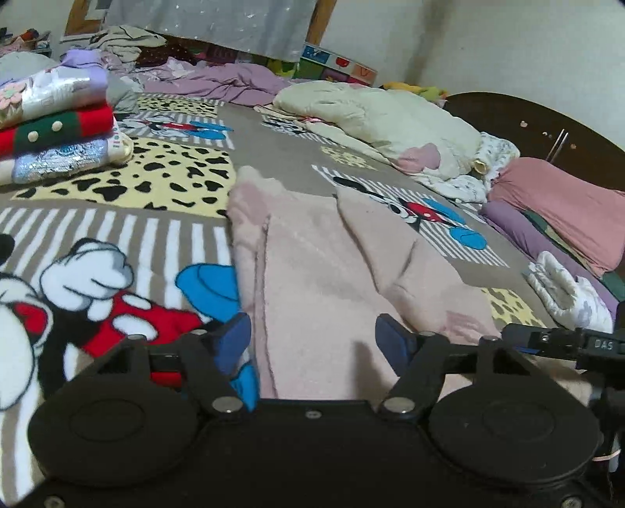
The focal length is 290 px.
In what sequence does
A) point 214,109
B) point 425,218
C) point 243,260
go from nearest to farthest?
point 243,260
point 425,218
point 214,109

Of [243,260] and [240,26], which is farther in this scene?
[240,26]

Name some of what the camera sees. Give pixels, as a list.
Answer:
- pink garment [324,266]

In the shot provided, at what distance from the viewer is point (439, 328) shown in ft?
0.748

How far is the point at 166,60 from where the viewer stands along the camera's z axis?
94.9 cm

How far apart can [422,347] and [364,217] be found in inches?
11.31

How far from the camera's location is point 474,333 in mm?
225

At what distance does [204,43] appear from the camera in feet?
3.858

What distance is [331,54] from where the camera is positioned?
1420 millimetres

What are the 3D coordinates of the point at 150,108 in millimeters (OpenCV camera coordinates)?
(-469, -407, 660)

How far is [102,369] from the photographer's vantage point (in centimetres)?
6.5

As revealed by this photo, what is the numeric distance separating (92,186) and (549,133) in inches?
57.02

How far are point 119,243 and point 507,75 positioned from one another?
169.2 centimetres

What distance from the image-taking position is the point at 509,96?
40.45 inches

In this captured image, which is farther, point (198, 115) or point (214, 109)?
point (214, 109)

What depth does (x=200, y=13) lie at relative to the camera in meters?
1.025

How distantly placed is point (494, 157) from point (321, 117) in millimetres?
700

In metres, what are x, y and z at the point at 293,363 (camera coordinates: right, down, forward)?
(-0.012, 0.066, 0.163)
